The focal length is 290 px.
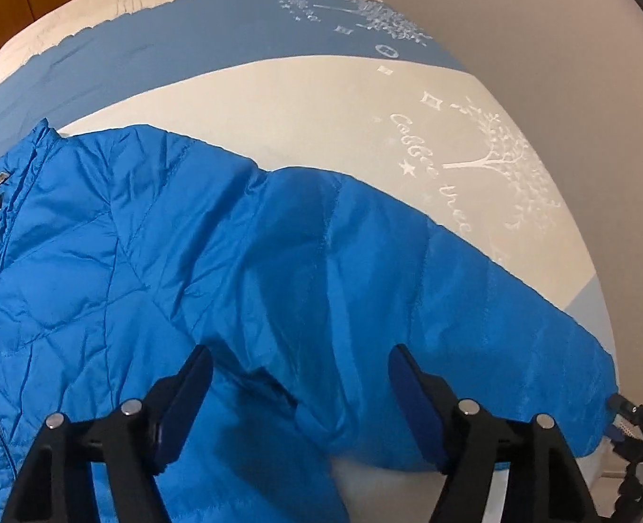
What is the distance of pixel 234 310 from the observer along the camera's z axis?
0.388 ft

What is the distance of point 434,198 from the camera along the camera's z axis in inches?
8.64

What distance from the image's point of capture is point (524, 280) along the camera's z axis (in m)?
0.217

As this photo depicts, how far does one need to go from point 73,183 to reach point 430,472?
31.7 cm

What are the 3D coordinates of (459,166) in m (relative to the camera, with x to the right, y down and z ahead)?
(0.132, -0.090, 0.244)

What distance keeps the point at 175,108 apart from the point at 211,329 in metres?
0.198

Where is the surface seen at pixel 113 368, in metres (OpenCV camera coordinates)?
(-0.113, 0.058, 0.121)

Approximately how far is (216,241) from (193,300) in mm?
35

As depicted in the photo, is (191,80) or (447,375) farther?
(191,80)

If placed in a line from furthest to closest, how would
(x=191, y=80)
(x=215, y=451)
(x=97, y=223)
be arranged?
(x=191, y=80), (x=97, y=223), (x=215, y=451)

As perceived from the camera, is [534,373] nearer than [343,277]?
No

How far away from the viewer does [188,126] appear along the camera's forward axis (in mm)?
197

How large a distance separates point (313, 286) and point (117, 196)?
0.138 m

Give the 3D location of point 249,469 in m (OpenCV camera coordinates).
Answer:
(-0.034, 0.103, 0.115)

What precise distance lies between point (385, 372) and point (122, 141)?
0.225 m

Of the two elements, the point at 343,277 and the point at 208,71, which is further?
the point at 208,71

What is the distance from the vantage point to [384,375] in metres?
0.133

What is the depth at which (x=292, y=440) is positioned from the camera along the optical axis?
0.127m

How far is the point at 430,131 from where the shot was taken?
25.2 centimetres

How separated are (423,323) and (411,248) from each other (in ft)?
0.150

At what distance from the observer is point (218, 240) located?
5.88 inches

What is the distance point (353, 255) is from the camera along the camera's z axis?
0.154 metres

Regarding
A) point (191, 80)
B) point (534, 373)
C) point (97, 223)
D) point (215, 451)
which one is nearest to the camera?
point (215, 451)
